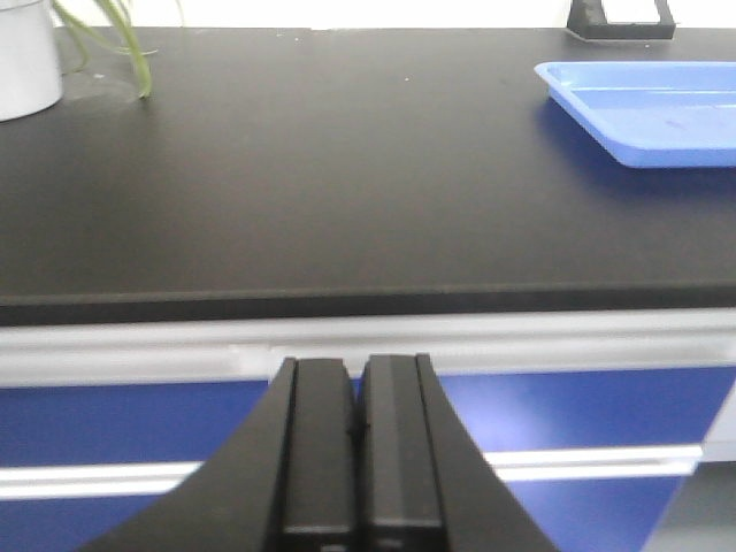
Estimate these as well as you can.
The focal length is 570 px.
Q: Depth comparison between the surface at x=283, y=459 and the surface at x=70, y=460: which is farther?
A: surface at x=70, y=460
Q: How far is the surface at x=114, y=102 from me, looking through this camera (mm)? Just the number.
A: 637
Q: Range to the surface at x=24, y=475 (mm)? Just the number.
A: 479
